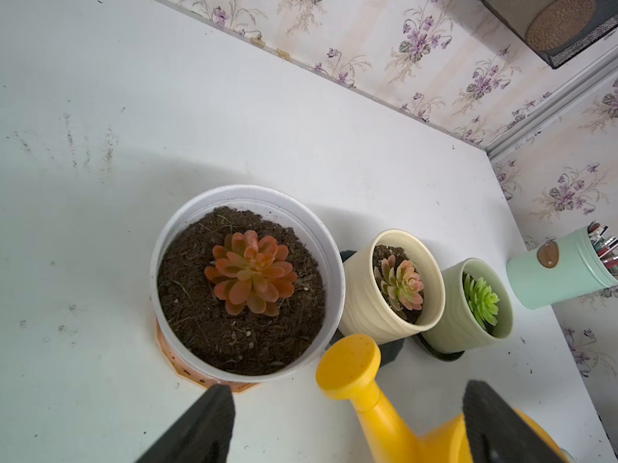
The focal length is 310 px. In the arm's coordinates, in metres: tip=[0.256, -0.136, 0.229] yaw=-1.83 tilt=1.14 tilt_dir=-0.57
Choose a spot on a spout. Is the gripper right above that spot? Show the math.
Spout: pixel (349, 365)
Spot straight below the gripper: (204, 421)
Error right in the picture ≈ 0.049 m
Error up in the picture ≈ 0.023 m
Picture right, in the arm's axes = (cos(yaw), sin(yaw)) = (cos(-1.83), sin(-1.83)) = (-0.256, -0.967)
Picture up, in the arm's axes = (-sin(yaw), cos(yaw)) = (0.967, -0.256)
Move = error right * picture right + error up * picture up = 0.049 * (-0.256, -0.967) + 0.023 * (0.967, -0.256) = (0.010, -0.053) m
New position = tip + move = (0.256, -0.136) + (0.010, -0.053) = (0.266, -0.189) m
Length of the move = sqrt(0.010^2 + (-0.053)^2) = 0.054 m
Lined up (within 0.02 m)? 0.054 >= 0.02, so no
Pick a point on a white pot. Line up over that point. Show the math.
White pot: pixel (370, 317)
Spot straight below the gripper: (204, 421)
Error right in the picture ≈ 0.119 m
Error up in the picture ≈ 0.081 m
Picture right, in the arm's axes = (cos(yaw), sin(yaw)) = (cos(-1.83), sin(-1.83)) = (-0.256, -0.967)
Picture up, in the arm's axes = (-sin(yaw), cos(yaw)) = (0.967, -0.256)
Move = error right * picture right + error up * picture up = 0.119 * (-0.256, -0.967) + 0.081 * (0.967, -0.256) = (0.048, -0.136) m
New position = tip + move = (0.256, -0.136) + (0.048, -0.136) = (0.304, -0.272) m
Length of the move = sqrt(0.048^2 + (-0.136)^2) = 0.144 m
Lined up before the move (within 0.02 m)? 0.144 >= 0.02, so no
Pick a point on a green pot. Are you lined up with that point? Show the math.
Green pot: pixel (457, 333)
Spot straight below the gripper: (204, 421)
Error right in the picture ≈ 0.256 m
Error up in the picture ≈ 0.088 m
Picture right, in the arm's axes = (cos(yaw), sin(yaw)) = (cos(-1.83), sin(-1.83)) = (-0.256, -0.967)
Picture up, in the arm's axes = (-sin(yaw), cos(yaw)) = (0.967, -0.256)
Move = error right * picture right + error up * picture up = 0.256 * (-0.256, -0.967) + 0.088 * (0.967, -0.256) = (0.020, -0.270) m
New position = tip + move = (0.256, -0.136) + (0.020, -0.270) = (0.276, -0.406) m
Length of the move = sqrt(0.020^2 + (-0.270)^2) = 0.271 m
Lined up (within 0.02 m)? 0.271 >= 0.02, so no
